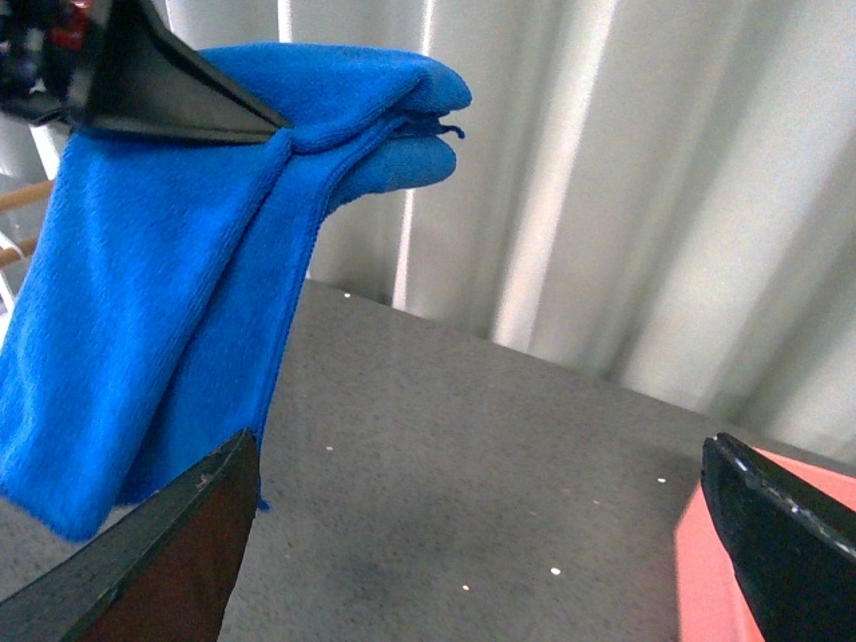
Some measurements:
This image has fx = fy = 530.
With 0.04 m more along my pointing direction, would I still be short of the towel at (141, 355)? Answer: yep
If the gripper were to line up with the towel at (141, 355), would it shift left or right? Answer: left
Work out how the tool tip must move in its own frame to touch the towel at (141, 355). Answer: left: 0.115 m, down: 0.037 m, forward: 0.088 m
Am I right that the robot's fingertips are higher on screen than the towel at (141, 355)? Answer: nope
